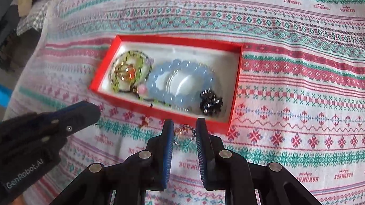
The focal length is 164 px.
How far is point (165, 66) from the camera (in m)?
0.196
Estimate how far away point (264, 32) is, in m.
0.231
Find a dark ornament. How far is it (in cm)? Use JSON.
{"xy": [211, 103], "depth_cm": 15.7}
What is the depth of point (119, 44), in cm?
22.8
